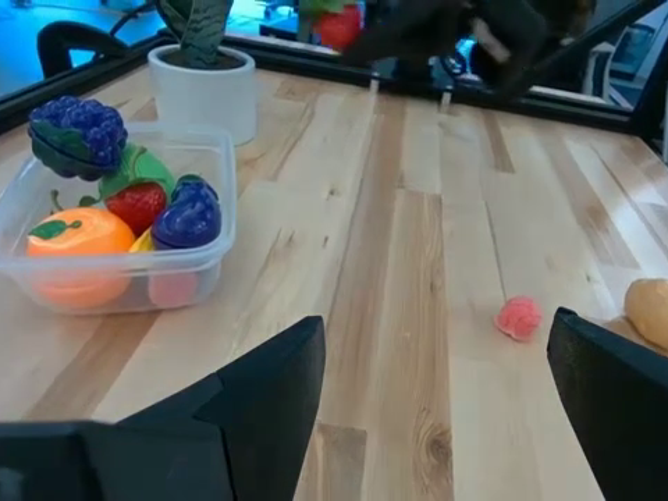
**Question:** Not the pixel distance, the real one: how far is the small pink ball-shaped toy located at (x=519, y=317) from the red strawberry located at (x=139, y=202)? [cm] Return JSON.
**Answer:** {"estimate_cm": 24.6}

**Question:** For the tupperware and the small pink ball-shaped toy, whose distance to the camera is larger? Return JSON.
**Answer:** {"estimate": "small pink ball-shaped toy"}

**Question:** Do you know how wide the small pink ball-shaped toy is? [cm] Return JSON.
**Answer:** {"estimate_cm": 2.4}

